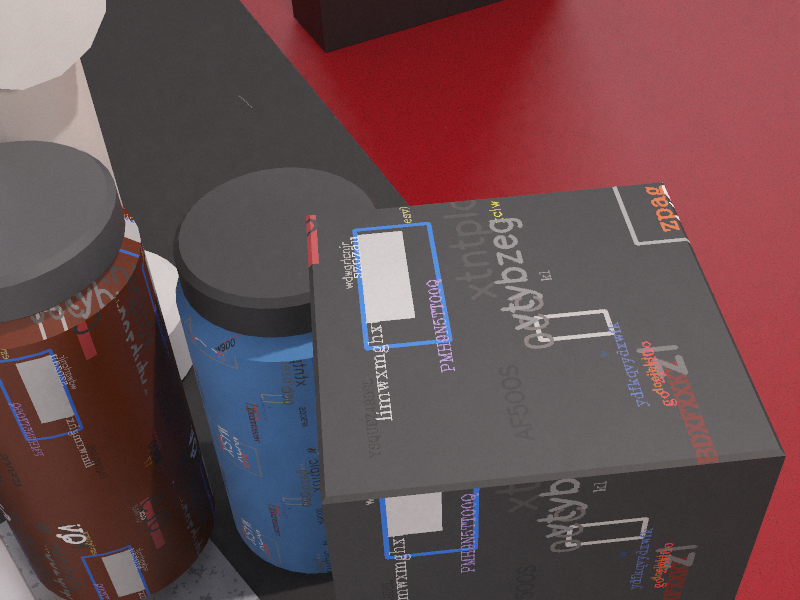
**Which object, the point at (601, 441) or the point at (78, 412), has more distance to the camera?**
point at (78, 412)

**Which object, the point at (472, 367) or the point at (170, 323), has more distance to the camera?**
point at (170, 323)

**Which object, the point at (262, 382) or the point at (498, 561), has more distance to the camera?**
point at (262, 382)

**what is distance between the point at (262, 382) and the point at (170, 323)
Measure in centimeters.**
13.4

**What's the z-distance of the point at (210, 365) from the camera? Measure in centimeters.**
29.9

